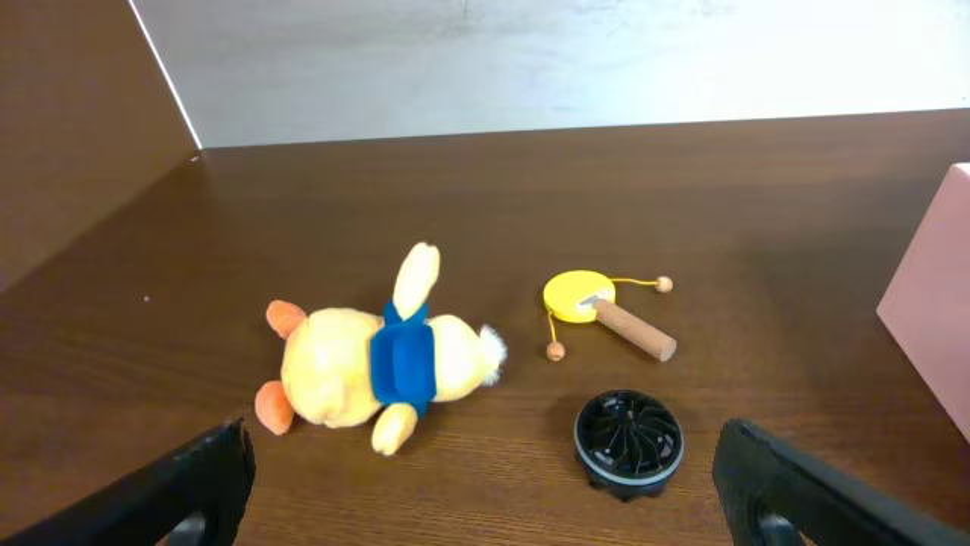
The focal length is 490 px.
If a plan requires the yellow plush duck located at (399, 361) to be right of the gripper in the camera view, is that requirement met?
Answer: No.
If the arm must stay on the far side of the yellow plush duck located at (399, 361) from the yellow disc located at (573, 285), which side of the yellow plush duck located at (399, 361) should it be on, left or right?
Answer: Left.
